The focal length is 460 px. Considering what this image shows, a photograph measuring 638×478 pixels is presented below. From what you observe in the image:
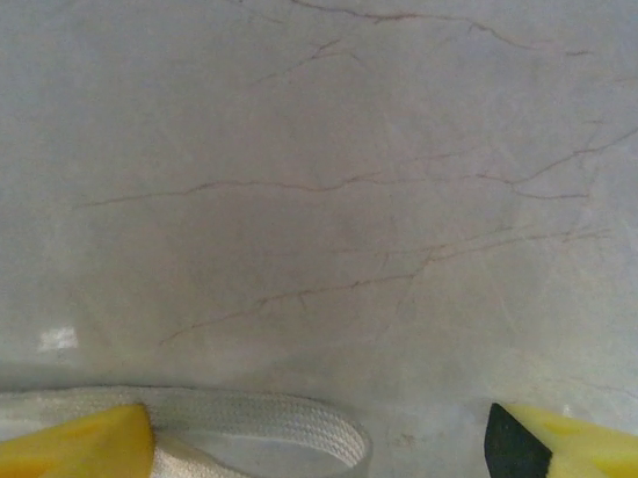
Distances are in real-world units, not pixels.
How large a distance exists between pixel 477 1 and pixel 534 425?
0.228 ft

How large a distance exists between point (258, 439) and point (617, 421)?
0.079 metres

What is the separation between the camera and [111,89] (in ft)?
0.231

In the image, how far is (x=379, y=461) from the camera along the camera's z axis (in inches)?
3.91

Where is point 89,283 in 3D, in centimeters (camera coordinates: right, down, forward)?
(-4.2, 0.8, 8.1)

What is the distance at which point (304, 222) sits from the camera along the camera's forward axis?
0.079 m

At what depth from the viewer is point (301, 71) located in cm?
7.1

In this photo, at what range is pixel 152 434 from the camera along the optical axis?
0.092 metres

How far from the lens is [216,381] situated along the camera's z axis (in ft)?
0.295

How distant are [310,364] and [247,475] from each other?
0.027 m

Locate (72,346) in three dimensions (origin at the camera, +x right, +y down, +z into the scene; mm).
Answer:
(-47, 21, 86)

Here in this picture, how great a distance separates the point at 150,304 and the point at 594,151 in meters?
0.082

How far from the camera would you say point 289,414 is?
9.3 centimetres

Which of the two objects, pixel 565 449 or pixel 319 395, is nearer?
pixel 565 449

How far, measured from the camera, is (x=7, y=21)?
0.218 feet

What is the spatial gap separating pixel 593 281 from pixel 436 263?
0.101 feet

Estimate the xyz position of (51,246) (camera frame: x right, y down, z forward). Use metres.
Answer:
(-0.047, 0.001, 0.079)

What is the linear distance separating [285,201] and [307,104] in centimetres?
1.6

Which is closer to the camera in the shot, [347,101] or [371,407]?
[347,101]

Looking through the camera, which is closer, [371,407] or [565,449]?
[565,449]

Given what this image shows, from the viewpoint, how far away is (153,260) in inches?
3.16
